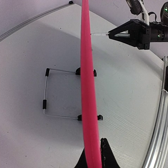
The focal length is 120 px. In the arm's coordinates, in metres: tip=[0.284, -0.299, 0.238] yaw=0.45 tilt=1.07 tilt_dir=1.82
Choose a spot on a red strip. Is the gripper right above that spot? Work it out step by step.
Red strip: pixel (89, 105)
Spot straight below the gripper: (67, 147)
Error right in the picture ≈ -0.023 m, after correcting for the viewing angle (in raw pixels, the point is right of the landing spot)
Error up in the picture ≈ 0.013 m
Picture right, in the arm's axes = (cos(yaw), sin(yaw)) = (cos(0.45), sin(0.45)) = (0.900, 0.435)
Picture up, in the arm's axes = (-sin(yaw), cos(yaw)) = (-0.435, 0.900)
Move = error right * picture right + error up * picture up = -0.023 * (0.900, 0.435) + 0.013 * (-0.435, 0.900) = (-0.026, 0.002) m
Goal = tip + move = (0.284, -0.299) + (-0.026, 0.002) = (0.258, -0.297) m
Length of the move = sqrt((-0.026)^2 + 0.002^2) = 0.026 m
Lined up (within 0.02 m)? 0.026 >= 0.02, so no
